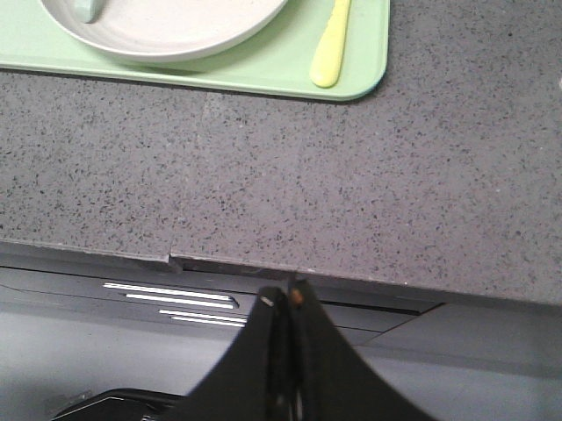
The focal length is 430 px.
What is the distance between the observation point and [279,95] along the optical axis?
33.6 centimetres

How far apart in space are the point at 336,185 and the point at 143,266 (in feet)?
0.494

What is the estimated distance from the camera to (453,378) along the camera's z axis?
1068mm

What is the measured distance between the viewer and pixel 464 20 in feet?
1.176

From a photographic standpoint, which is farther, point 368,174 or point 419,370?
point 419,370

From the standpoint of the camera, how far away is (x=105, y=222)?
0.989 feet

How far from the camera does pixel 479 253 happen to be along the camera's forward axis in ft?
0.936

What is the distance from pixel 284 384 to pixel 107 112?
29.8cm

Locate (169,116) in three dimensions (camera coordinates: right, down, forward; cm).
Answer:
(-8.3, -6.5, 33.2)

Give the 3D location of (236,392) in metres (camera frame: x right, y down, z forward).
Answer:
(-0.007, 0.030, 0.068)

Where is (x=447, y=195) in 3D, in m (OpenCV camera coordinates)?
(0.117, -0.004, 0.301)

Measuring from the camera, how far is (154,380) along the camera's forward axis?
3.607 feet

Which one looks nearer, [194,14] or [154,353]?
[194,14]

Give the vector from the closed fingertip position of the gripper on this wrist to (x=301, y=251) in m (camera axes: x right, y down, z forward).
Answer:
(0.013, 0.002, 0.173)

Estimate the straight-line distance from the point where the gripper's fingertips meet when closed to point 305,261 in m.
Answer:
0.171

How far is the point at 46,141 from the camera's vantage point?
1.073ft

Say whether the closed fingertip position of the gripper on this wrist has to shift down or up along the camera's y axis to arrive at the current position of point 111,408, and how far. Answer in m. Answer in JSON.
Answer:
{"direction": "down", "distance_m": 0.446}

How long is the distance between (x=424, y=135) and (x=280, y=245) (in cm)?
13.5

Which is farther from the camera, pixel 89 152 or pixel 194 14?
pixel 194 14

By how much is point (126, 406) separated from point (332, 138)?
945 mm

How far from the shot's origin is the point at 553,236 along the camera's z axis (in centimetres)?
28.8

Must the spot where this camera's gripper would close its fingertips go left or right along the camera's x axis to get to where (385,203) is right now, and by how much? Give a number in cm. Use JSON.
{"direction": "right", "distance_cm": 7.2}

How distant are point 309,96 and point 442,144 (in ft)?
0.339

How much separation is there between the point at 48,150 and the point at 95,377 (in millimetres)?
968

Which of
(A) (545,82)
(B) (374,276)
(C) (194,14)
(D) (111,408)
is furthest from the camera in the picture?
(D) (111,408)

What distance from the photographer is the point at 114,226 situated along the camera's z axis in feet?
0.984

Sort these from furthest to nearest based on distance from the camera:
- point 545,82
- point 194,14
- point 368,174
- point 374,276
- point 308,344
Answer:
point 194,14, point 545,82, point 368,174, point 374,276, point 308,344
